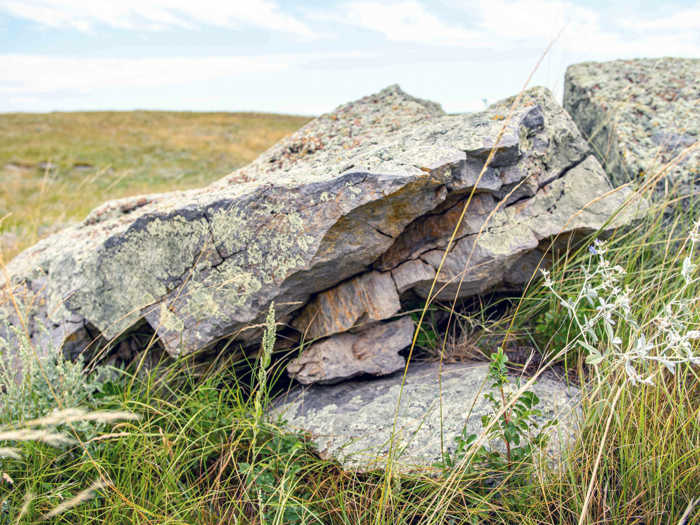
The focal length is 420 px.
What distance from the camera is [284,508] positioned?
2.14 m

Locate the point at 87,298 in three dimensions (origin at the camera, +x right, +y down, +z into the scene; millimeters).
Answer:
(-2139, 290, 3482)

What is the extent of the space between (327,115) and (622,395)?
12.8 ft

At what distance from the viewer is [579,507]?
191cm

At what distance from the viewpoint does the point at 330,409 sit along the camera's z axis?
298 cm

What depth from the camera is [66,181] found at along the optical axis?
15.9m

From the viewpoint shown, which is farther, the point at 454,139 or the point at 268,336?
the point at 454,139

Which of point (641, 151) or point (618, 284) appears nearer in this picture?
point (618, 284)

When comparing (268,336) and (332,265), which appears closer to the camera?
(268,336)

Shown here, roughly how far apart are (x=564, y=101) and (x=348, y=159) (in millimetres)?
4105

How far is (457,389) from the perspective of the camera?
2.79m

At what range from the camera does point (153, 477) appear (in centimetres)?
257

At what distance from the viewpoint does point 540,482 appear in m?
1.99

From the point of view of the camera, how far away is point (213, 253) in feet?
10.1

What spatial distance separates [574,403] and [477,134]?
1903 millimetres

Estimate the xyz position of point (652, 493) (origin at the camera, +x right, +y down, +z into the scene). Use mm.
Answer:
(1443, 1098, 1918)

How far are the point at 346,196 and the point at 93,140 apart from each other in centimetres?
3632

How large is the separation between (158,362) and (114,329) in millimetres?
452

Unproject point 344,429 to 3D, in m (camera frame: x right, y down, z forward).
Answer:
(-0.03, 1.11, 2.77)

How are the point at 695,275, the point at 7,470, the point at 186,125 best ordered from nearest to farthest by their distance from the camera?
the point at 7,470, the point at 695,275, the point at 186,125

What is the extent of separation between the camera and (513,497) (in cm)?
205

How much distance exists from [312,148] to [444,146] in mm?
1686

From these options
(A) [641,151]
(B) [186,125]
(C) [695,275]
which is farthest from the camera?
(B) [186,125]
